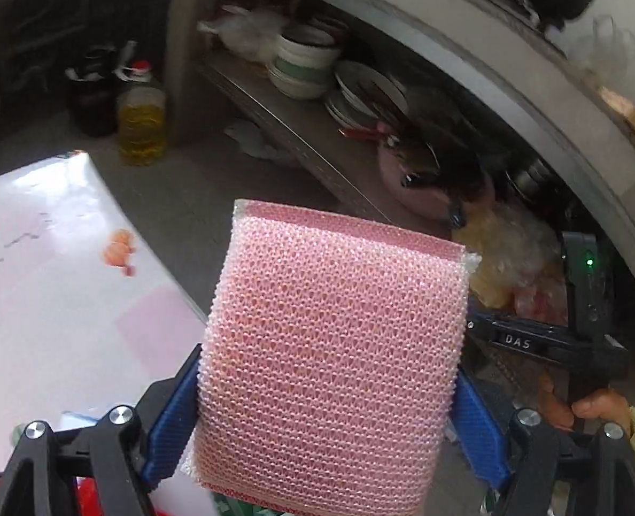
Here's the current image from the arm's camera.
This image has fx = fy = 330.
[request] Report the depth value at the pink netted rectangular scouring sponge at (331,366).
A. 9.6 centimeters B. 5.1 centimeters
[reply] A
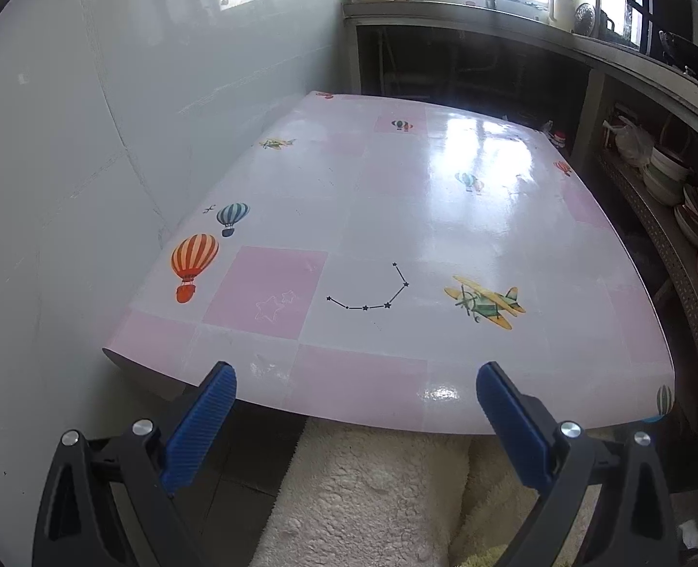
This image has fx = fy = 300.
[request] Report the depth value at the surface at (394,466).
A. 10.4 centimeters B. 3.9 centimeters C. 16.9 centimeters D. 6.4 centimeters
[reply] C
